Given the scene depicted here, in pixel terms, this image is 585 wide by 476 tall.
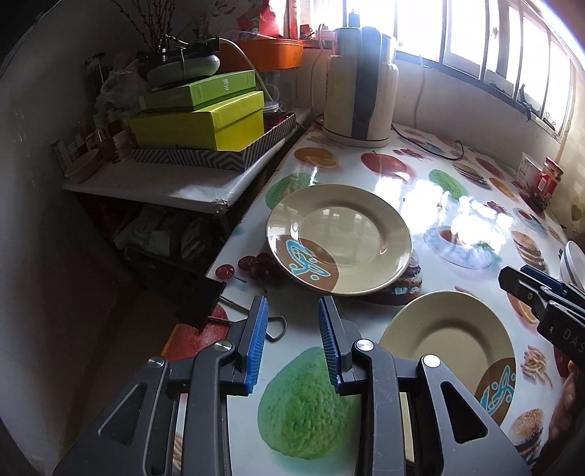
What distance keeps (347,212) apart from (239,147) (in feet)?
0.777

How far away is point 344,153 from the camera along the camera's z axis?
363 mm

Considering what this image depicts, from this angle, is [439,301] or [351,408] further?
[439,301]

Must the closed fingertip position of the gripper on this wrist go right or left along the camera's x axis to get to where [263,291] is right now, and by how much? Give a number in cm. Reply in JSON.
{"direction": "left", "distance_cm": 2.4}

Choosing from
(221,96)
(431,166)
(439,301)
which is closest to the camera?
(439,301)

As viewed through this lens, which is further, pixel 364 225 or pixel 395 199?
pixel 395 199

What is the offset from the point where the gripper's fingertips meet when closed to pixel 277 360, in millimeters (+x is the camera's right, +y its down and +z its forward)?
(-10, 53, 25)

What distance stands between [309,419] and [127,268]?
3.313ft

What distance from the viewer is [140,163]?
40.2 cm

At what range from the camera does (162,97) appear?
292 mm

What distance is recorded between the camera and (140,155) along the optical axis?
38.7 centimetres

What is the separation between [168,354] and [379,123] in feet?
1.524

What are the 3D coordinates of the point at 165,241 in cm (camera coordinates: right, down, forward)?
(-33.9, -1.2, 54.2)

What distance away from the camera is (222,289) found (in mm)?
196

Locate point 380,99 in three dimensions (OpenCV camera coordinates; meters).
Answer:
(0.160, -0.260, 0.315)

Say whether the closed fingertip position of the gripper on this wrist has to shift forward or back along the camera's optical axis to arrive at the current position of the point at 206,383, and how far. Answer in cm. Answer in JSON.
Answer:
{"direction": "back", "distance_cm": 7.5}

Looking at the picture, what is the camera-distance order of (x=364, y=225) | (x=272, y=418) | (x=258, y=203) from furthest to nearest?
1. (x=258, y=203)
2. (x=364, y=225)
3. (x=272, y=418)

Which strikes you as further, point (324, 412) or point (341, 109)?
point (341, 109)

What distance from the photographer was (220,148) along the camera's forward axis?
0.324 meters

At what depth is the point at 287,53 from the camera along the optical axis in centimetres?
35.9

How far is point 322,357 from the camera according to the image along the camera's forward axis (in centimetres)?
15.6

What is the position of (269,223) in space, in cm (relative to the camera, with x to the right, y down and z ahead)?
(-2.2, -2.3, 22.4)

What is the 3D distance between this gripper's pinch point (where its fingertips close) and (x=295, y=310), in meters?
0.057

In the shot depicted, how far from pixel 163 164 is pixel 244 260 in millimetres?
318

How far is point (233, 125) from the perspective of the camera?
0.326m

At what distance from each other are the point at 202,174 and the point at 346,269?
10.88 inches

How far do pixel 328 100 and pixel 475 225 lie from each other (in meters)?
0.342
